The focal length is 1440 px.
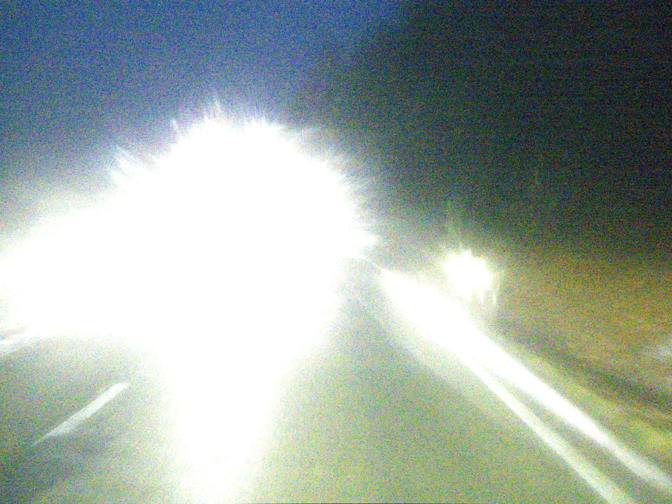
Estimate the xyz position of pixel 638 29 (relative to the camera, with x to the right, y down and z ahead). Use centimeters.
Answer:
(590, -431, 2800)

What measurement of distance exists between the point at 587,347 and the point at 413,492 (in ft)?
30.8

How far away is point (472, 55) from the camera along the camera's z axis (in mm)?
50616

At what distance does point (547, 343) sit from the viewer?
1752 centimetres

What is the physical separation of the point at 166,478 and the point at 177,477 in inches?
7.2

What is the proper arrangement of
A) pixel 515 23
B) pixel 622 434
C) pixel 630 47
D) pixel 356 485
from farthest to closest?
pixel 515 23, pixel 630 47, pixel 622 434, pixel 356 485

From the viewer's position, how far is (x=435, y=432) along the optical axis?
10.6 meters

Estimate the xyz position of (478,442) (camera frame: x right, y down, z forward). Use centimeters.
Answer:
(103, 137, 1035)

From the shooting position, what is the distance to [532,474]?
8686mm

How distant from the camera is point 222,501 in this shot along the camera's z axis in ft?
26.1

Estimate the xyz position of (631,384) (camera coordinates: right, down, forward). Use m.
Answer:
(2.77, 1.24, 13.46)

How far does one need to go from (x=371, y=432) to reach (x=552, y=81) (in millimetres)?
33070

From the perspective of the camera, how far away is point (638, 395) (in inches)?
476

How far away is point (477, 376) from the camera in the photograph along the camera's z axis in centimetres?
1444

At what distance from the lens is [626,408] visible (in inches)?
421

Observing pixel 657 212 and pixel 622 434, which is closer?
pixel 622 434

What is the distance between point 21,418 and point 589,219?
2063cm

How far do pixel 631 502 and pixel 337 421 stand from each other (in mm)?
3685

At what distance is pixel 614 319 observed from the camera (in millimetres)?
18510

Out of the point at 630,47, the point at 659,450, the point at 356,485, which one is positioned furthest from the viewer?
the point at 630,47

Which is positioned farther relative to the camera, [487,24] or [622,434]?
[487,24]

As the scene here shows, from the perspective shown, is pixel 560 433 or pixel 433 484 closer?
pixel 433 484

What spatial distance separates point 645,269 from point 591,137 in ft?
73.1
